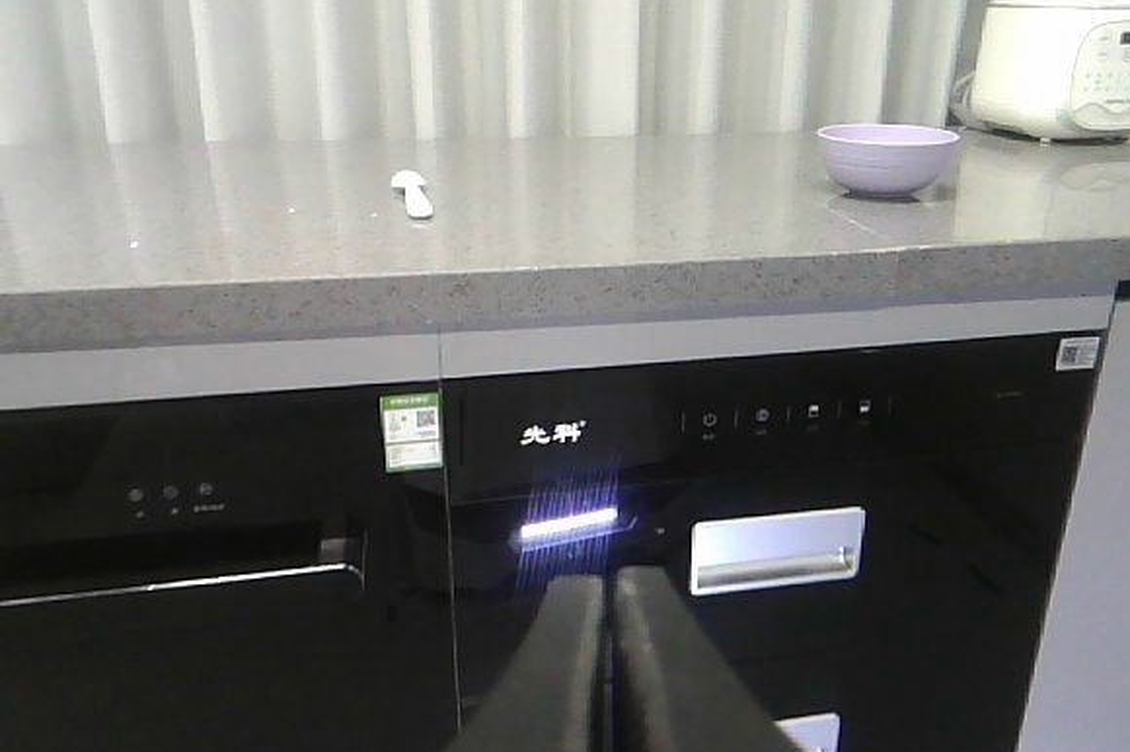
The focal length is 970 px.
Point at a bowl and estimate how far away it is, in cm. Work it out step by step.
Location: (881, 160)
Edge pixels: (823, 159), (949, 159)
Size in pixels = 949 − 823 = 126 px
Real size ≈ 11.7 cm
Depth = focal length × real size / size in pixels = 970 × 11.7 / 126 = 90.1 cm
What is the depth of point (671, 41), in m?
1.350
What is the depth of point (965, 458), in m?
0.901
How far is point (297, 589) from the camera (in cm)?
77.8
